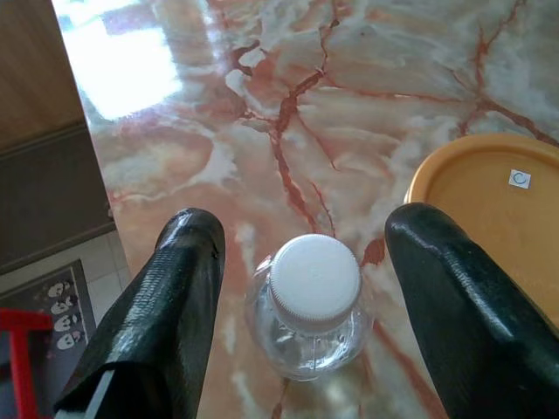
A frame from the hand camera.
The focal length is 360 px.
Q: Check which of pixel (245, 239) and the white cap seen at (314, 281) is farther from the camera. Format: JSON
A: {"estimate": "pixel (245, 239)"}
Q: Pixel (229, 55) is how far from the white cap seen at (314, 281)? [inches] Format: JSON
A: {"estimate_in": 13.0}
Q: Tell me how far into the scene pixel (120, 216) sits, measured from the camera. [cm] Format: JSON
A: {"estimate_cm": 28.3}
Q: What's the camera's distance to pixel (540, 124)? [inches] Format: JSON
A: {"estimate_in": 12.4}
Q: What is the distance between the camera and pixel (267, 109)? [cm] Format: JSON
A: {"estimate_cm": 33.4}
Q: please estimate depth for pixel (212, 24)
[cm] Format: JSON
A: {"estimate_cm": 40.6}
